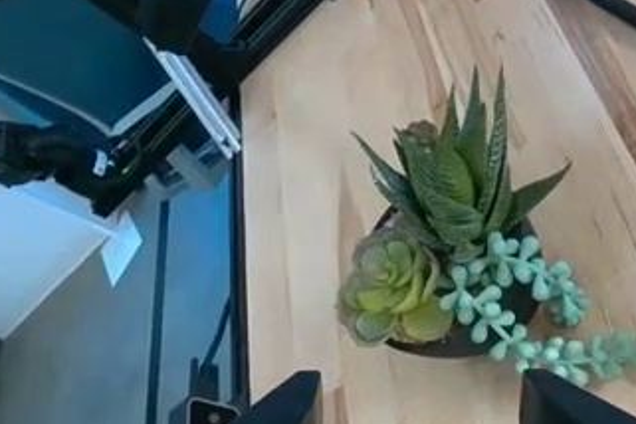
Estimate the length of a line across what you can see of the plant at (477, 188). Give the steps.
True span ≈ 6.3 cm
Edges: (427, 121), (508, 229)
Apparent span = √((508 − 427)² + (229 − 121)²) = 135 px
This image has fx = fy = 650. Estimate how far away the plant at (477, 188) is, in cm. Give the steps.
Distance = focal length × true span ÷ apparent span = 650 × 6.3 ÷ 135 = 30.3 cm
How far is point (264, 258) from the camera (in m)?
0.547
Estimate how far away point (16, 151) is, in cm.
73.2
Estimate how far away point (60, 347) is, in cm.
308.5
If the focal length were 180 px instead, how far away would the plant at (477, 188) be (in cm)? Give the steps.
Distance = focal length × true span ÷ apparent span = 180 × 6.3 ÷ 135 = 8.4 cm
